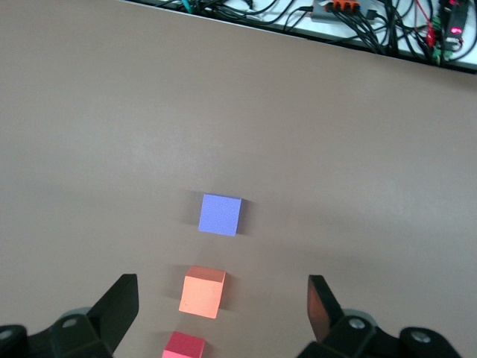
To fit around the purple cube at pixel x=220, y=210, the fingers should spread 0.06 m.
The width across the orange block at pixel x=203, y=281 works out to 0.06 m.
